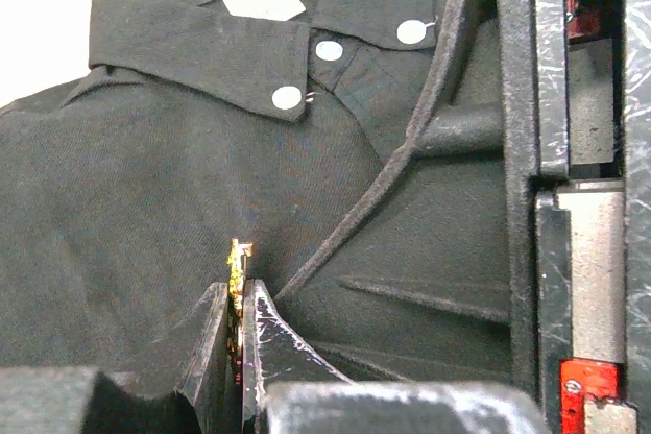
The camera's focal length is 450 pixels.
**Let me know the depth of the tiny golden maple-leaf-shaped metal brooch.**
5.6 inches

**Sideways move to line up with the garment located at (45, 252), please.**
2.7 inches to the left

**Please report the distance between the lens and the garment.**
6.2 inches

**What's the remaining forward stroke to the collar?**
3.8 inches

